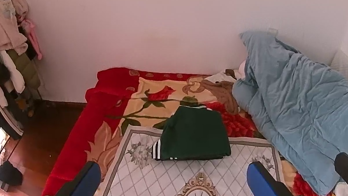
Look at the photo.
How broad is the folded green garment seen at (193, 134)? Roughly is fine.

Approximately 38 centimetres

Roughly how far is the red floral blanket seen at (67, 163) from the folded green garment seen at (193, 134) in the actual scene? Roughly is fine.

Approximately 80 centimetres

